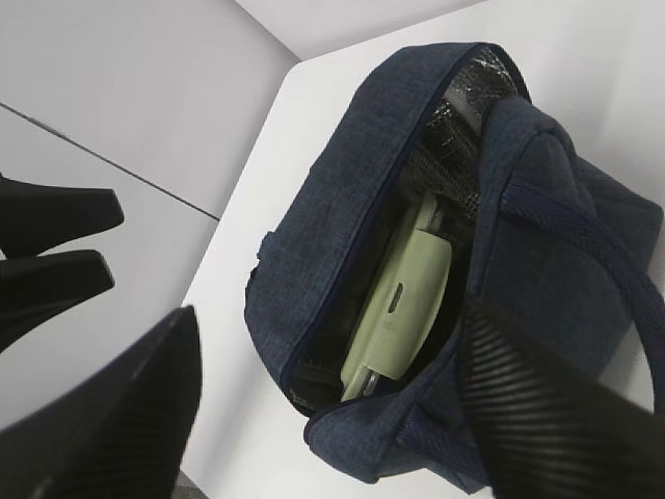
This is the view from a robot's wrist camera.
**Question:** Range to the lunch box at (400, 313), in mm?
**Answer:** Roughly 298 mm.

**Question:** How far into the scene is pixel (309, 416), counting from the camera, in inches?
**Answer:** Looks like 12.3 in.

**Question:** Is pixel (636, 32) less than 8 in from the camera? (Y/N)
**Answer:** N.

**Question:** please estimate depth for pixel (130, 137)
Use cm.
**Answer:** Approximately 74.0 cm.

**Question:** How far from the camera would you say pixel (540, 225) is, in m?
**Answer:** 0.228 m, roughly.

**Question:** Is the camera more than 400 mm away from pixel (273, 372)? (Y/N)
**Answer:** N.

